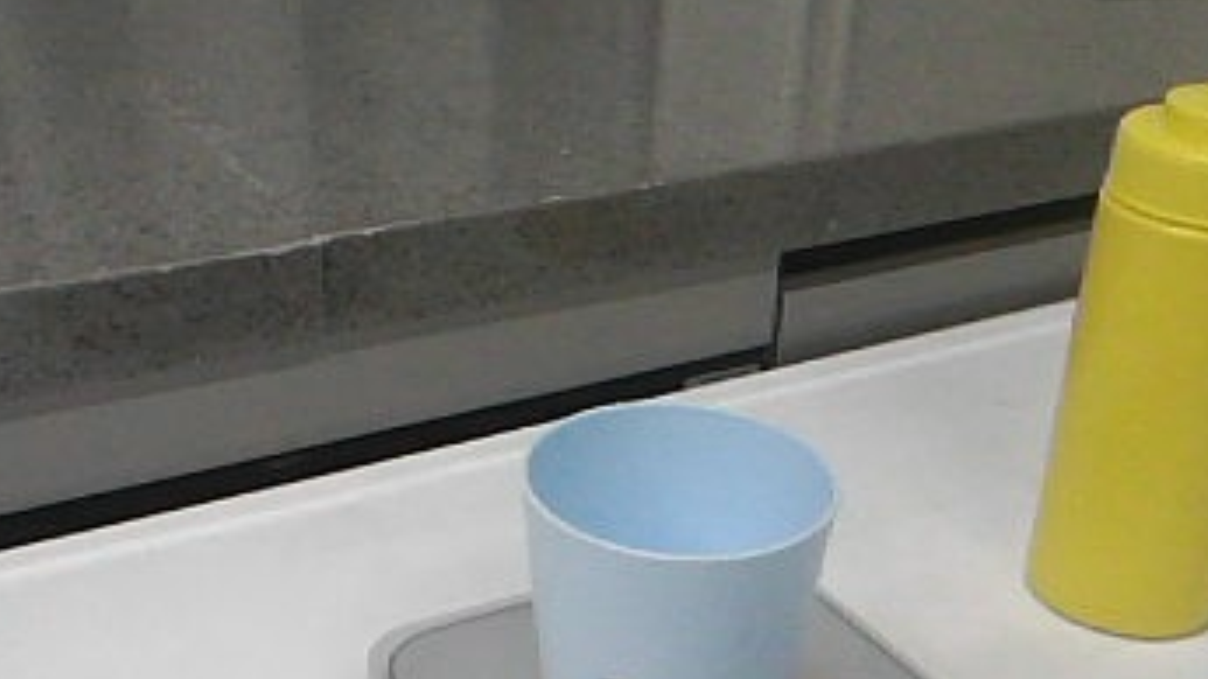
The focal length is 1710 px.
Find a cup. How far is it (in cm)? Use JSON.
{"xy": [681, 519], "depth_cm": 45.0}
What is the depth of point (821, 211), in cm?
71.6
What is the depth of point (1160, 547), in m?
0.549
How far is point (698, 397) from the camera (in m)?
0.718
